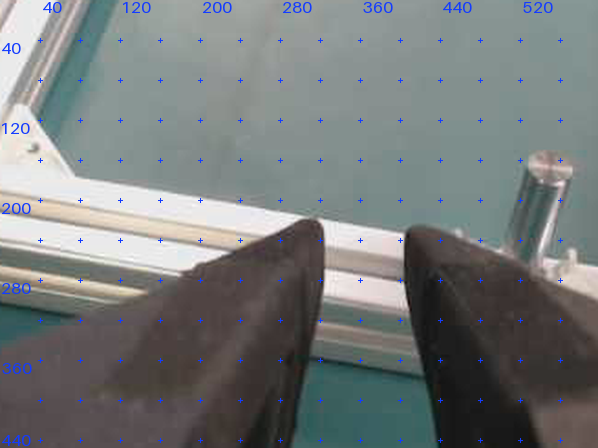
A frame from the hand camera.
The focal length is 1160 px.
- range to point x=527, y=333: 3.7 inches
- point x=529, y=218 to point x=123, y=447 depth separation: 10.1 inches
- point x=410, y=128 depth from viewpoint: 16.5 inches
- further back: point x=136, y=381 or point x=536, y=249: Point x=536, y=249
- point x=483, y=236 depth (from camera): 15.2 inches
